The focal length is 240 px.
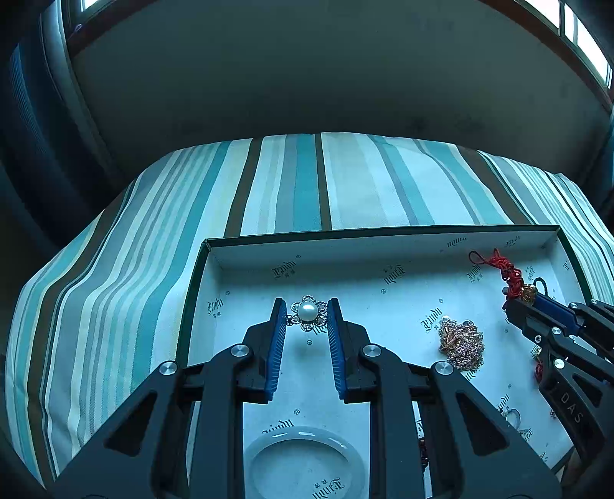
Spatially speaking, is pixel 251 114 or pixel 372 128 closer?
pixel 251 114

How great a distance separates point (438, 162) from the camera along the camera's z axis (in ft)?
0.833

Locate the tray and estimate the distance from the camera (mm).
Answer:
(246, 250), 148 mm

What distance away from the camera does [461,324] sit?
129mm

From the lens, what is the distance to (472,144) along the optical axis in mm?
524

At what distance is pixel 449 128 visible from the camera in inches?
19.61

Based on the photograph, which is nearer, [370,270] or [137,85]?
[370,270]

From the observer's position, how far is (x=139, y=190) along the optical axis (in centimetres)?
27.8

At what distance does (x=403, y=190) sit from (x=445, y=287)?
0.351ft

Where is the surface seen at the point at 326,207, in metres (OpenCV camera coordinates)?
(0.018, -0.037, 0.207)

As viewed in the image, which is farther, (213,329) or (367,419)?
(213,329)

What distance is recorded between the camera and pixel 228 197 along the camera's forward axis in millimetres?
243

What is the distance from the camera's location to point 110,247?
0.221 m

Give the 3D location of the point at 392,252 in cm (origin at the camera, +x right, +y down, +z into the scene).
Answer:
(5.9, 0.2, 15.4)

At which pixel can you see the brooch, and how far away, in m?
[308,313], 0.124 m

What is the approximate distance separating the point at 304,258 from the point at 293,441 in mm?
116

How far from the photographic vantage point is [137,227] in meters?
0.228

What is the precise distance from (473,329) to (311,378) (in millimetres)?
113

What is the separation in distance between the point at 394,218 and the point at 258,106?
0.455 meters
